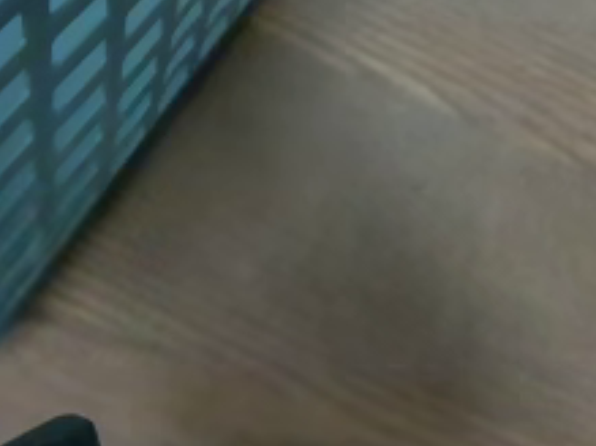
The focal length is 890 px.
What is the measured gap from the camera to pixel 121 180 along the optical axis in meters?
0.442

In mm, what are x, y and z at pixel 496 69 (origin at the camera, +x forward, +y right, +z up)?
(504, 115, 90)

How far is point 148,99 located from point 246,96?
9.1 centimetres

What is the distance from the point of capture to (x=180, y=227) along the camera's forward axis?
0.434m

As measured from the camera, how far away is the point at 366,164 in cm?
46.1

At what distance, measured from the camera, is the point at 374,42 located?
0.503 m

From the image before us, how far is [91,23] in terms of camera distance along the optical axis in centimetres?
30.7

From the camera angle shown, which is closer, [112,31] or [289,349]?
[112,31]

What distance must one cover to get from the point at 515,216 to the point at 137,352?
0.192 metres

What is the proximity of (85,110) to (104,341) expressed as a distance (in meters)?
0.114

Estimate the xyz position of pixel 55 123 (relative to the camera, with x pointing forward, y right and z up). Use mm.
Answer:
(310, -74, 33)

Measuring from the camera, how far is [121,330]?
40.7 centimetres

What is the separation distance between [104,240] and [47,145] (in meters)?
0.114

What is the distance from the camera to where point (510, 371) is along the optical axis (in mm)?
411

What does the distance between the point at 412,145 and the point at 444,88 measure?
4.7 cm

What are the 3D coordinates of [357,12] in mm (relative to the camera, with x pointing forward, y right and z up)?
(514, 35, 122)

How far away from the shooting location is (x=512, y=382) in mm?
408

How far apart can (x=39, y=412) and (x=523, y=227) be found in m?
0.233

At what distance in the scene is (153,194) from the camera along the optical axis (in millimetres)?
441
